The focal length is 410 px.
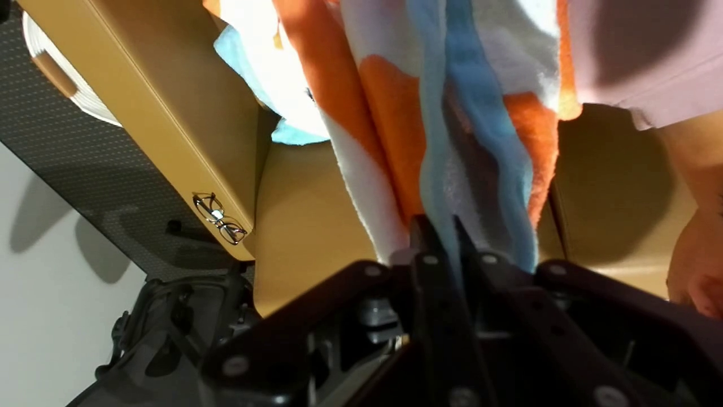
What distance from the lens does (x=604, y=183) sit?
2.394ft

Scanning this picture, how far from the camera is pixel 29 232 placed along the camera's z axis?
1.710m

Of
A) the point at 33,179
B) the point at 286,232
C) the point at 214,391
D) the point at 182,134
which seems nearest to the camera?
the point at 214,391

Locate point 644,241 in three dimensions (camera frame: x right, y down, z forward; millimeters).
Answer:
(458, 60, 678)

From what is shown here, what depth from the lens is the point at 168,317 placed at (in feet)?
4.373

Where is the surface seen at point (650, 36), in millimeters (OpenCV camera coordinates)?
(154, -90, 223)

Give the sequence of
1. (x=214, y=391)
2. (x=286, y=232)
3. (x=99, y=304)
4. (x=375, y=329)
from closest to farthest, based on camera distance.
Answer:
(x=214, y=391)
(x=375, y=329)
(x=286, y=232)
(x=99, y=304)

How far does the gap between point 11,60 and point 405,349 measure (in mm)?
1840

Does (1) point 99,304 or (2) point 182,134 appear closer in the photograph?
(2) point 182,134

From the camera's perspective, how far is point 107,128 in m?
1.573

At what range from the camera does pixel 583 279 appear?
117mm

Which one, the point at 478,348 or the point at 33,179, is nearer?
the point at 478,348

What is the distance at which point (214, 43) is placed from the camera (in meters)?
0.755

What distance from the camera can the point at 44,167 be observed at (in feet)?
5.714

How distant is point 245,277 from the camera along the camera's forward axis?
4.947 ft

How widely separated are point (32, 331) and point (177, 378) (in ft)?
2.855

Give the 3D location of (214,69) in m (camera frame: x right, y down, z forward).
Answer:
(-0.290, -0.264, 0.808)

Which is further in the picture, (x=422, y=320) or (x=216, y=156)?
(x=216, y=156)

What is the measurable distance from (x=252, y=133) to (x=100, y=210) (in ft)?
4.592

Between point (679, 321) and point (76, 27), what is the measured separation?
0.716 meters

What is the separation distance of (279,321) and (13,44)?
5.794ft

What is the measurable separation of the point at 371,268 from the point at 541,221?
0.677 m

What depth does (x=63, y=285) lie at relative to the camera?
182.6cm
